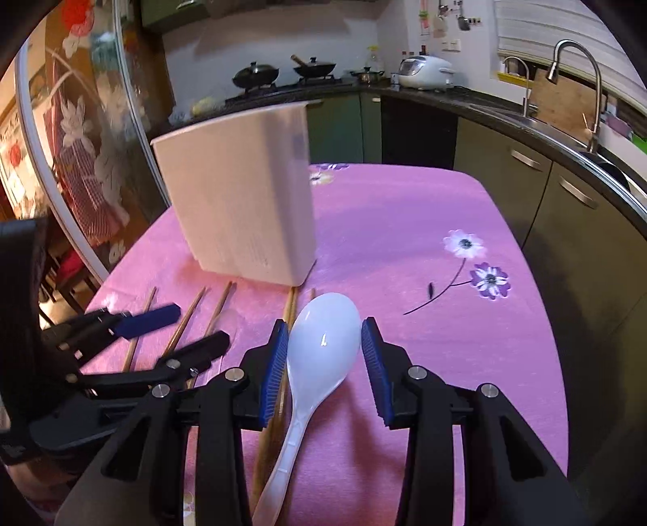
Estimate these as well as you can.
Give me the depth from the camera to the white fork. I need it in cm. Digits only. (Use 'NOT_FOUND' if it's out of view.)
NOT_FOUND
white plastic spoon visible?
yes
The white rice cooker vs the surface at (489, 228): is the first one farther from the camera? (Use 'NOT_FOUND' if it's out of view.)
yes
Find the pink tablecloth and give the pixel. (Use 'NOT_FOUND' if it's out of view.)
(404, 227)
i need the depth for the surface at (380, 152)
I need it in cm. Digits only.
137.2
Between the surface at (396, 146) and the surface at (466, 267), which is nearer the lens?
surface at (466, 267)
